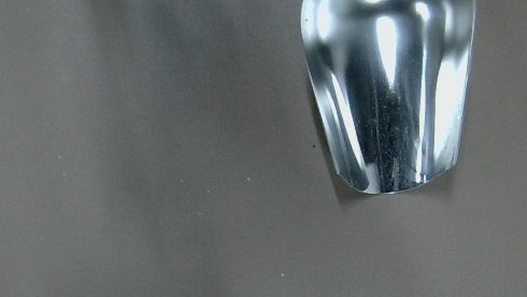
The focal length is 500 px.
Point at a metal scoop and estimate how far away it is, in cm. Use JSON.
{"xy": [388, 11], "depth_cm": 27.9}
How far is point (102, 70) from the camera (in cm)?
32.7
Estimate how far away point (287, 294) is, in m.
0.308
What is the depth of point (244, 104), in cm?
31.8
